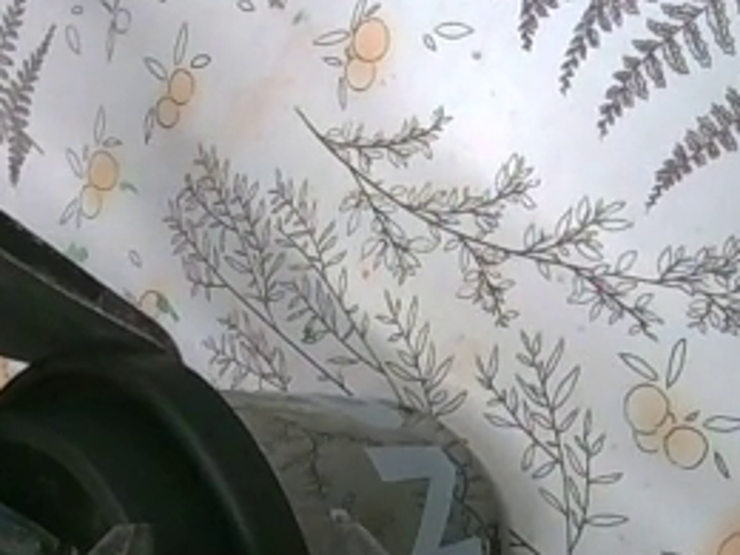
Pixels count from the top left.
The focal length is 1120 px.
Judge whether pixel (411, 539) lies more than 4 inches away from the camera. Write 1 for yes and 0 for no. 1
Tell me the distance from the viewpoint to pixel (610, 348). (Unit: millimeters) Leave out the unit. 230
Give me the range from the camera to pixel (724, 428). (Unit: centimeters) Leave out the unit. 21.6
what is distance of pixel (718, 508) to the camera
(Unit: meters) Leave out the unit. 0.216
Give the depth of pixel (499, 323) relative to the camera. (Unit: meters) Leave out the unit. 0.244
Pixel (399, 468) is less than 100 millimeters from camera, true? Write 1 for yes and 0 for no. 0
